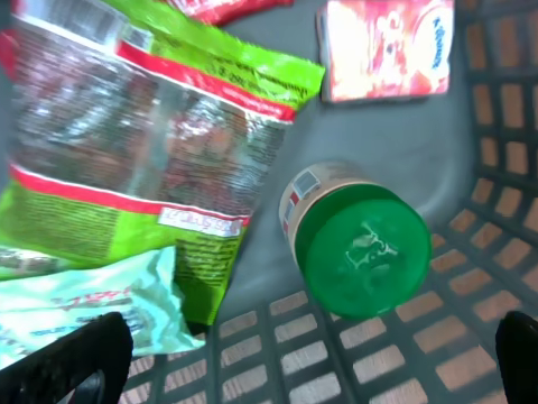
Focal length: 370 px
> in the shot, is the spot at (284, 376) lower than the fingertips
Yes.
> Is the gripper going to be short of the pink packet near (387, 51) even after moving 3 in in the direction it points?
Yes.
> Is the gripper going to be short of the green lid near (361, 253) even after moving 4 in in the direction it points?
No.
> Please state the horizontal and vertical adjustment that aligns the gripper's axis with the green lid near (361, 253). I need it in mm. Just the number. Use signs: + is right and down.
[21, 26]
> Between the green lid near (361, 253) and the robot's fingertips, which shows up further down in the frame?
The robot's fingertips.
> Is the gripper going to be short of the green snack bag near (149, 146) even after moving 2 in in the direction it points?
Yes.
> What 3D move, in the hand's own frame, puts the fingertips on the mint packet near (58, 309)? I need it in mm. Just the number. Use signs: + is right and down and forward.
[-144, 70, 84]
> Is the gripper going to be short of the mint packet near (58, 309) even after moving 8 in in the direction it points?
No.
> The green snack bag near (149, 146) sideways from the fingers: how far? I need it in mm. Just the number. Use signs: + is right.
-82
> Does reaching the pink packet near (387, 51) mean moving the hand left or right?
right
